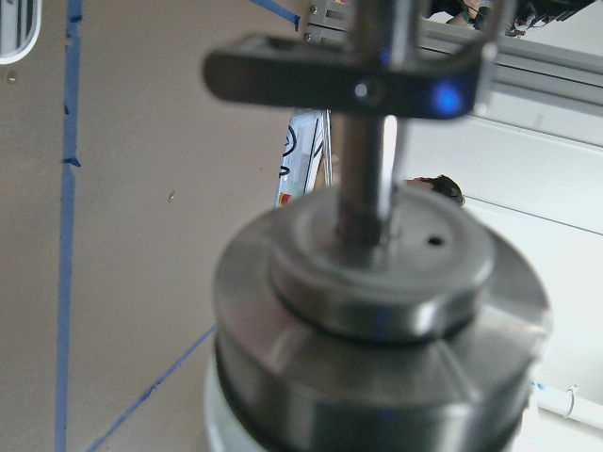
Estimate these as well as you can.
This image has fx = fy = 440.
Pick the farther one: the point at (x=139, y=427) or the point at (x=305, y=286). point at (x=139, y=427)
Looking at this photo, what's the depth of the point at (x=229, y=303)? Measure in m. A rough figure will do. 0.12
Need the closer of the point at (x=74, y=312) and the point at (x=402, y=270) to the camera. point at (x=402, y=270)
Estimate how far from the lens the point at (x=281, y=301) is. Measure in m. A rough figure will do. 0.12
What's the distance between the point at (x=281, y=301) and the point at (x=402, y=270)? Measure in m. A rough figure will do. 0.03
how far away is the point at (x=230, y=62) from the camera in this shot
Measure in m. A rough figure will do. 0.10
